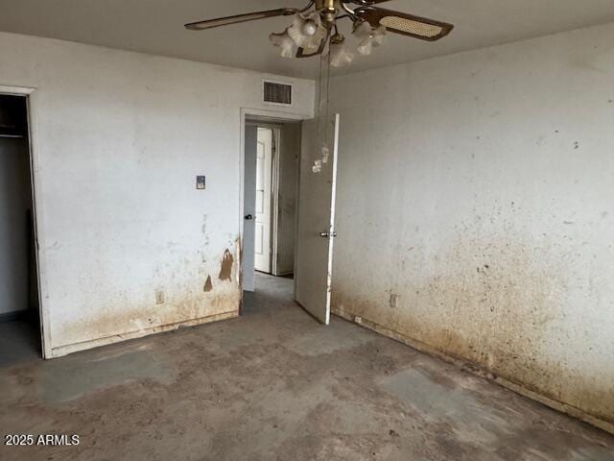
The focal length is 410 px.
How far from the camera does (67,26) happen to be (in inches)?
101

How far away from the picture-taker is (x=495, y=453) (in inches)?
84.7

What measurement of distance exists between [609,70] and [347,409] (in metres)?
2.44

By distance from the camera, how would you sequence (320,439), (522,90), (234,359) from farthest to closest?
(234,359) → (522,90) → (320,439)

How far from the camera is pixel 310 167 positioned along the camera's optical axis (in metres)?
4.00

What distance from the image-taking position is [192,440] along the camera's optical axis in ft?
7.15

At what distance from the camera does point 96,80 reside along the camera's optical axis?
3.03 meters

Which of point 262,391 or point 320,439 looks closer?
point 320,439

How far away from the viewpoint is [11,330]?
349cm

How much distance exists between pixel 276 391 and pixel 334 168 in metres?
1.85

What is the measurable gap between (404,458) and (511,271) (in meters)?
1.41

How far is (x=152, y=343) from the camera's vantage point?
132 inches

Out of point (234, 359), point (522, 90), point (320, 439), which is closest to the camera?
point (320, 439)

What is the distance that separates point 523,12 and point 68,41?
2.93 m

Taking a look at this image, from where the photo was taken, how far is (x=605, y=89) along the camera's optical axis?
2.26 metres

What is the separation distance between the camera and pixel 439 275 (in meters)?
3.17

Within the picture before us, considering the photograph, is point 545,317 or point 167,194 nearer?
point 545,317

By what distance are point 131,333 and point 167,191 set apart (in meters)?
1.23

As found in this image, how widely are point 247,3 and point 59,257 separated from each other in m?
2.24

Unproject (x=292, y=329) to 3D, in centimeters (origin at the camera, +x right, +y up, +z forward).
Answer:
(-14, -90, 370)

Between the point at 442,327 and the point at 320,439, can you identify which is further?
the point at 442,327

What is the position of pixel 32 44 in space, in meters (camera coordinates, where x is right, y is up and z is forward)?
(-1.87, 1.26, 2.77)

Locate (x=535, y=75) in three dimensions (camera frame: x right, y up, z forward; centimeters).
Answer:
(143, 97, 254)
